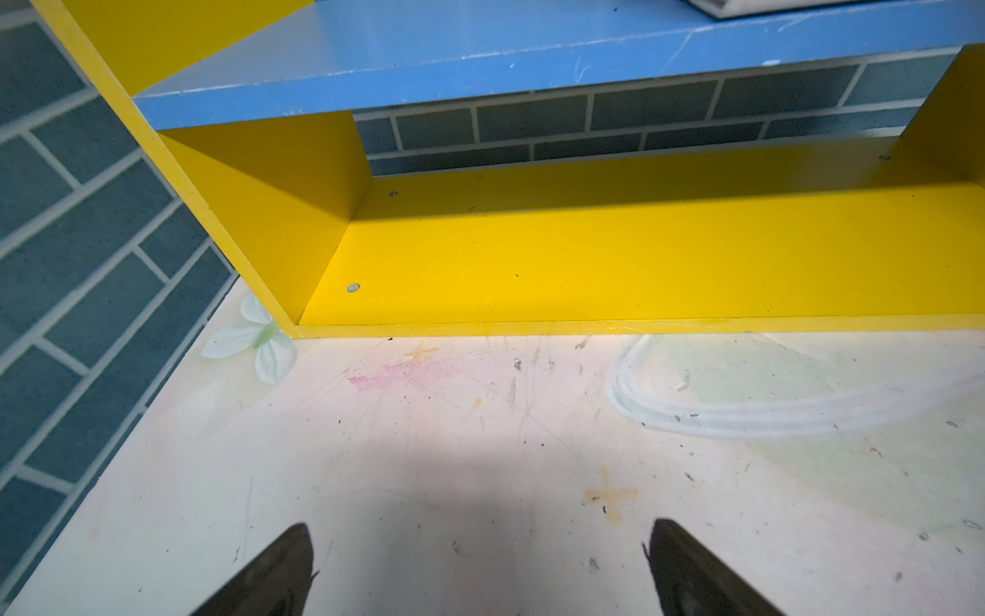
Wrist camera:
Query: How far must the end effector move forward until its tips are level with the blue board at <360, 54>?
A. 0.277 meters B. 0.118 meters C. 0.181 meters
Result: B. 0.118 meters
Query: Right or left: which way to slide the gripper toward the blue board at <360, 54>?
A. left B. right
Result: A. left
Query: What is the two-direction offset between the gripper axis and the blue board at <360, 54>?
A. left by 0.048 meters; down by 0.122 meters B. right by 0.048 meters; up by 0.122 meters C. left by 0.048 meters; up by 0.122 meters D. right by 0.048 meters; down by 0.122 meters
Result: C. left by 0.048 meters; up by 0.122 meters
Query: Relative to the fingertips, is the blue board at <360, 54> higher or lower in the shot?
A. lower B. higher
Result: B. higher
